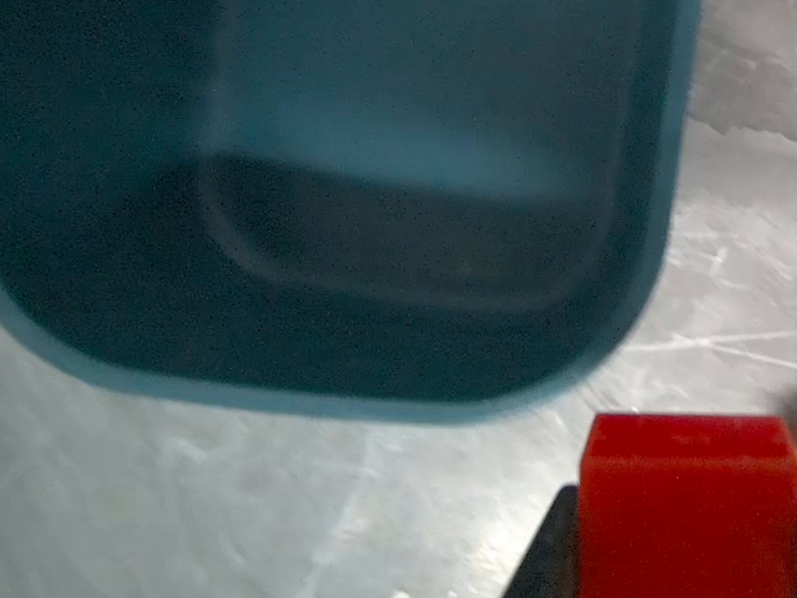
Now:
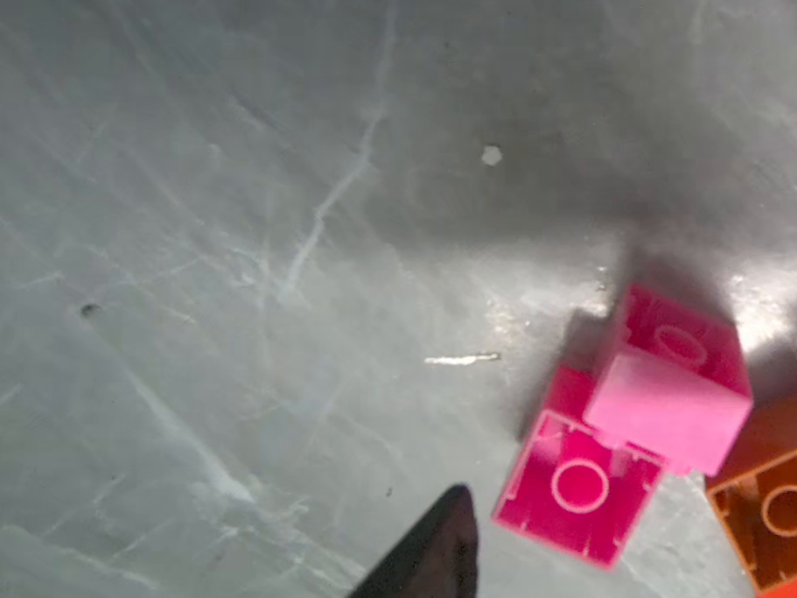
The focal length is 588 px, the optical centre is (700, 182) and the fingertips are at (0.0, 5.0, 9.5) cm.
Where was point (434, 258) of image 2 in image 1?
out of view
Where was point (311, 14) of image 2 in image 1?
[299, 489]
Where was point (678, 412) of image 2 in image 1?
out of view
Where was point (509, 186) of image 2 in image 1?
out of view
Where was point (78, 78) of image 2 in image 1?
[119, 512]
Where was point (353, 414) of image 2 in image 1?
out of view
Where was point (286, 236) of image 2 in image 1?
out of view
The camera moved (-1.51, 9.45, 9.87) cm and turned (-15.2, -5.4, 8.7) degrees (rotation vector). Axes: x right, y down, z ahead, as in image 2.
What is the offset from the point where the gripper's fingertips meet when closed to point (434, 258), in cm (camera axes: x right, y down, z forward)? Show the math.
In image 1: out of view, so can't triangulate
Depth ≈ 14.7 cm
Right of the camera = (x - centre x) × depth / focal length = (434 - 700) × 14.7 / 588 = -6.6 cm
Down from the camera = (y - centre y) × depth / focal length = (258 - 182) × 14.7 / 588 = 1.9 cm
Offset = (right, down, depth) - fingertips = (-6.6, 1.9, 14.7) - (0.0, 5.0, 9.5) = (-6.6, -3.1, 5.2) cm
Would the fingertips close on that exact spot? no
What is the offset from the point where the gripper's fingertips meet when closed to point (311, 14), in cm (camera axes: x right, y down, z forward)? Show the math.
In image 1: (299, 489)
Lens distortion: small, but non-square pixels can throw off triangulation
Depth ≈ 13.4 cm
Right of the camera ≈ -8.9 cm
Down from the camera ≈ -3.6 cm
Offset = (right, down, depth) - fingertips = (-8.9, -3.6, 13.4) - (0.0, 5.0, 9.5) = (-8.9, -8.6, 3.9) cm
Would the fingertips close on that exact spot? no
